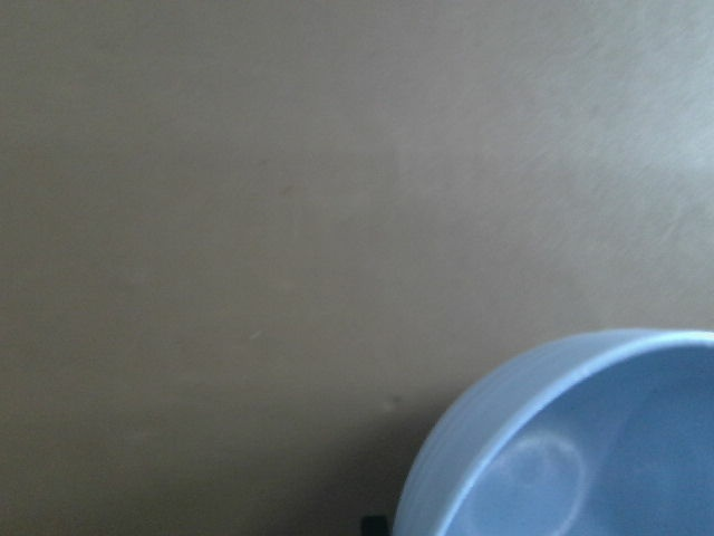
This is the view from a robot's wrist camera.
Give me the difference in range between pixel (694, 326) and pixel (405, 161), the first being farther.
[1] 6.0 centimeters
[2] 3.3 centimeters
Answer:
2
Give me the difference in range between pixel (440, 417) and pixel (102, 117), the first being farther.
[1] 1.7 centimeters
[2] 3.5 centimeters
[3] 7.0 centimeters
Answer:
2
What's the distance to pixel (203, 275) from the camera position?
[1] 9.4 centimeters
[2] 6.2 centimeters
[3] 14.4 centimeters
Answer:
3
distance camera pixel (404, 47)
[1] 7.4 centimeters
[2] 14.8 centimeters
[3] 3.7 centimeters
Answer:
2
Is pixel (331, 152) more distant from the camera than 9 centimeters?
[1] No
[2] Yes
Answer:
2
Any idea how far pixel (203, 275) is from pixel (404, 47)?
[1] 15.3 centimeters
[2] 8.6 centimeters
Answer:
2
